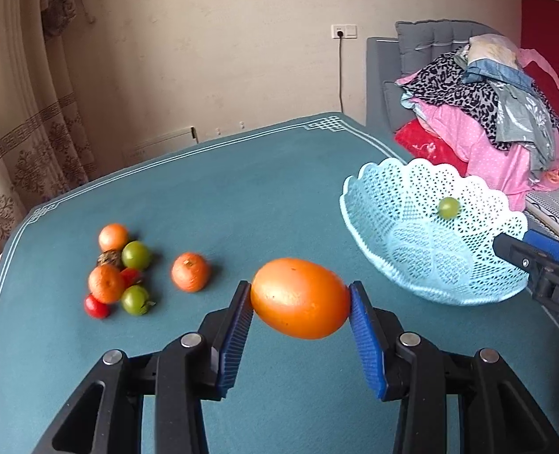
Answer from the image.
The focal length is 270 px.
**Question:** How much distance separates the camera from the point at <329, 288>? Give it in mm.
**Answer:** 104

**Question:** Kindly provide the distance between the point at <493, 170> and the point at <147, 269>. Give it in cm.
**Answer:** 127.5

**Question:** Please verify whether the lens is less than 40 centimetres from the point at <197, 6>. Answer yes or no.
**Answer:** no

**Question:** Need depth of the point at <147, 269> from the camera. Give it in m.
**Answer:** 0.290

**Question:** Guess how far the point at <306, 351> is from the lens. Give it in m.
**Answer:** 0.208

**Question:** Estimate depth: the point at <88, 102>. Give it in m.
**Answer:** 1.035

